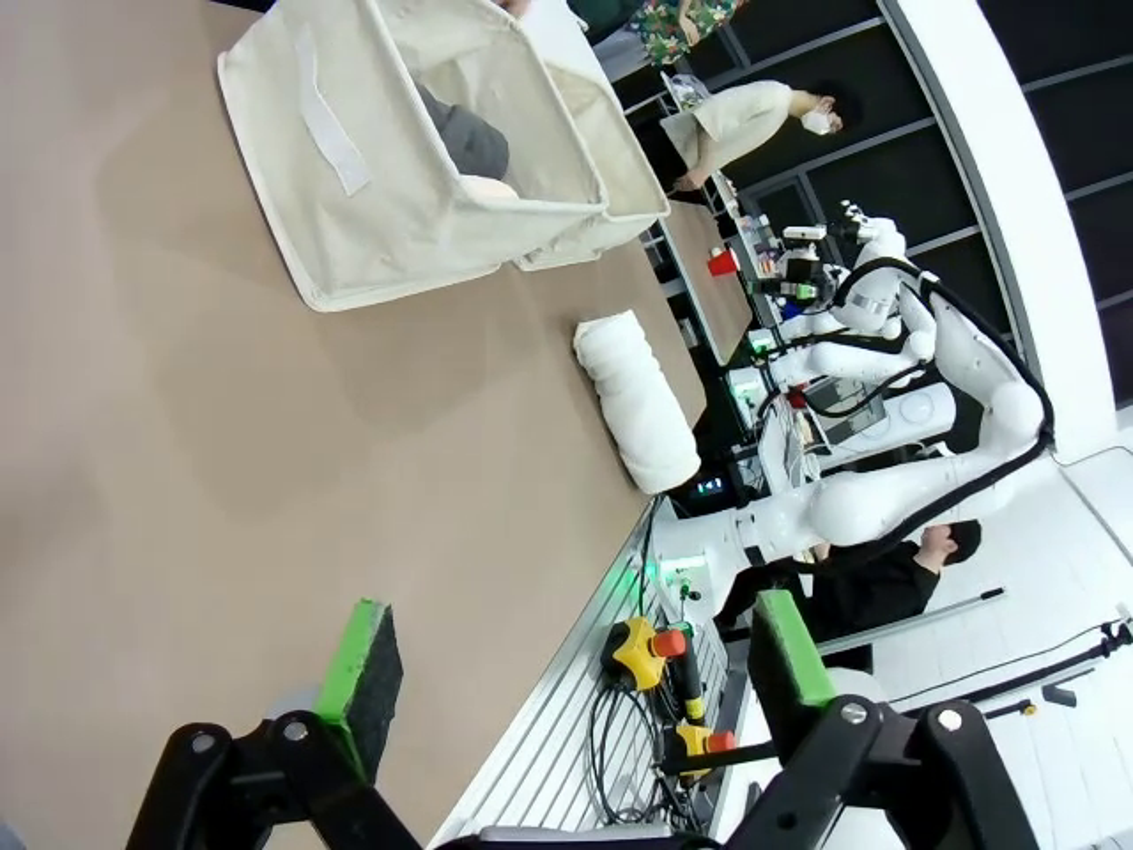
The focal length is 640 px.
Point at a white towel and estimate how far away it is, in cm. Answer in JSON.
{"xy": [643, 411], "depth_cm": 71.2}
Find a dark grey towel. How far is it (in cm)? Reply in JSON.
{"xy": [473, 142], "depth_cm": 51.7}
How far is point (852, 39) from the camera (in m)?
3.353
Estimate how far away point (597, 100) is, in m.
0.823
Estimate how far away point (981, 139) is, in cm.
316.0
